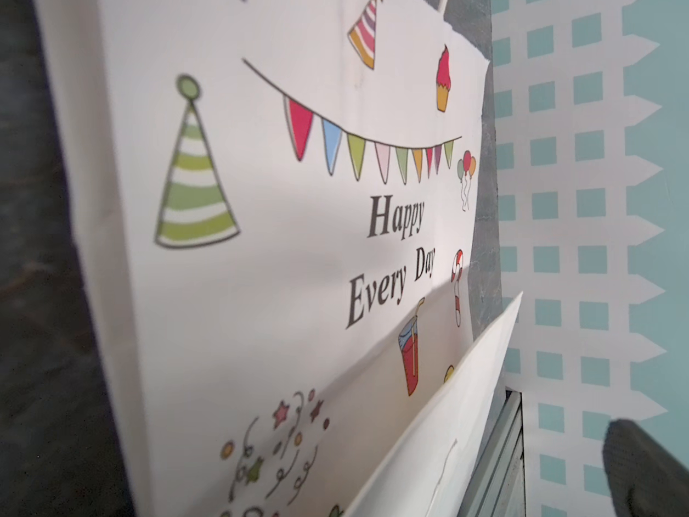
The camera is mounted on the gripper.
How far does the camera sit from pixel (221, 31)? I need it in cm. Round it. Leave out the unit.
9

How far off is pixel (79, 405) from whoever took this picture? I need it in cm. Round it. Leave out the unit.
8

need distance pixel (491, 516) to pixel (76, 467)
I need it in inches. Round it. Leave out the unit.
13

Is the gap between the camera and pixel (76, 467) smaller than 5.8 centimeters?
no

